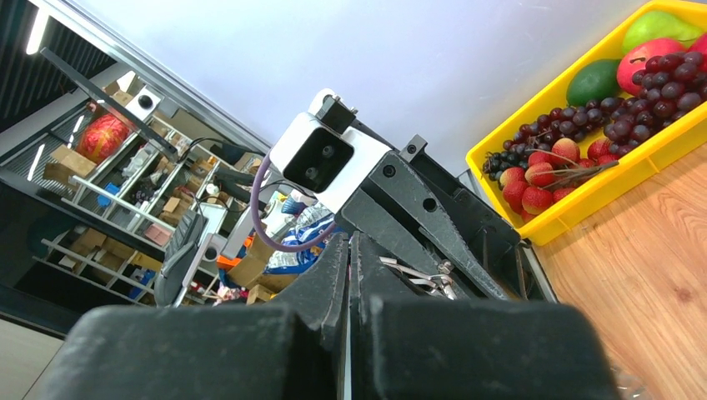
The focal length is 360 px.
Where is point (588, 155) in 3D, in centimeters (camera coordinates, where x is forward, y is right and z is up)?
(52.2, 35.1, 6.3)

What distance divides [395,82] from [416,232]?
0.509m

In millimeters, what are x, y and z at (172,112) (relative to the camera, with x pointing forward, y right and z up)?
(676, -337, 162)

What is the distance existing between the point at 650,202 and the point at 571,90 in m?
0.230

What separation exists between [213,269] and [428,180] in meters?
4.424

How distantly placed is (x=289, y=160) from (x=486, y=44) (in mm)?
533

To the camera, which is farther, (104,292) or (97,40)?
(104,292)

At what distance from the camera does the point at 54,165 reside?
12.281 feet

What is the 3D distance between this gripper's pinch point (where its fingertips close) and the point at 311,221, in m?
0.708

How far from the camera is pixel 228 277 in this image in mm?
3092

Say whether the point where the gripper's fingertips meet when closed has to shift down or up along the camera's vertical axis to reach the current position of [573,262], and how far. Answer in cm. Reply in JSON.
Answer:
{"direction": "down", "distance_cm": 6.9}

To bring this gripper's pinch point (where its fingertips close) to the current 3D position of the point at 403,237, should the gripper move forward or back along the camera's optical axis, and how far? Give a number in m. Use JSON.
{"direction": "forward", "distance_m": 0.056}

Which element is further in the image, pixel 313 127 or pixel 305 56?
pixel 305 56

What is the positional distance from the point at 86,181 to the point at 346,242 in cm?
459.8

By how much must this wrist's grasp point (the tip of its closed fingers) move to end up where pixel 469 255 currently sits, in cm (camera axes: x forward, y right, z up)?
(2.9, 6.6, -1.1)

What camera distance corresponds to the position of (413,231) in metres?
0.211

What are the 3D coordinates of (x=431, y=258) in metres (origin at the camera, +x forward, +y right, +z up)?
(0.191, 0.044, -0.032)

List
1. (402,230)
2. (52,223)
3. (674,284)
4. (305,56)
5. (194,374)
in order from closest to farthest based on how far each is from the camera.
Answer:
(194,374) < (402,230) < (674,284) < (305,56) < (52,223)

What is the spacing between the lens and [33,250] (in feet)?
12.494

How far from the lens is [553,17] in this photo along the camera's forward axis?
1.897 ft

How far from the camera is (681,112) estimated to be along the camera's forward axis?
0.422 metres

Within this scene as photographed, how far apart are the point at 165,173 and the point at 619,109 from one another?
451.2cm

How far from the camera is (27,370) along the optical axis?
3.027 metres

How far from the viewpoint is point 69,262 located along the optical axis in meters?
3.959

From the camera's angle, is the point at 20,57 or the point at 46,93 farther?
the point at 46,93

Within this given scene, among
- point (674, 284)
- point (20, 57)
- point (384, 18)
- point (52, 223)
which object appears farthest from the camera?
point (52, 223)

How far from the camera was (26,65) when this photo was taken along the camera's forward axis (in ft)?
11.729
